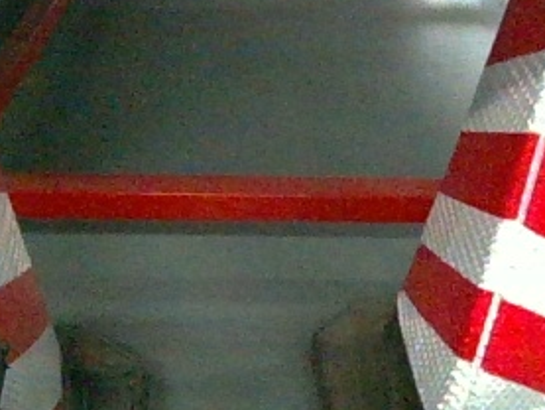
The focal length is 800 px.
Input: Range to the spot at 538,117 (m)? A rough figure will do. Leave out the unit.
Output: 0.54
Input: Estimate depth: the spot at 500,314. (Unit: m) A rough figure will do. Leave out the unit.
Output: 0.60
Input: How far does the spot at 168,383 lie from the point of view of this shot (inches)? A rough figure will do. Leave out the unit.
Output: 33
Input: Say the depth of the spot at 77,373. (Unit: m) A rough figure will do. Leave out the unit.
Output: 0.76
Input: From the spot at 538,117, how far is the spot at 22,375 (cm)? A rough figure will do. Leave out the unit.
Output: 41
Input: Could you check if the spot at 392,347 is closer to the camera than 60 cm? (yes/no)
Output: No.
